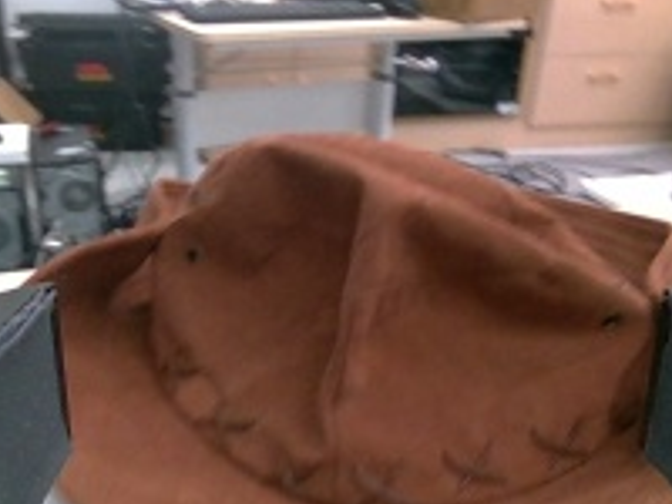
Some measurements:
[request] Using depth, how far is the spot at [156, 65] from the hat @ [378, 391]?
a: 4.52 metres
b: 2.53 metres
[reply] b
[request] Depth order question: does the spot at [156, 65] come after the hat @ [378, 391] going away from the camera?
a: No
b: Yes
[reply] b
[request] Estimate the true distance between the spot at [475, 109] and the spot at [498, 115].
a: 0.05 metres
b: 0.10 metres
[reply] b
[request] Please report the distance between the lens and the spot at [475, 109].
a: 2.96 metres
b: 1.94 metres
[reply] a
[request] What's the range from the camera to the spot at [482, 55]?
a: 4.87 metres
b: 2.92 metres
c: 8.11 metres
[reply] b
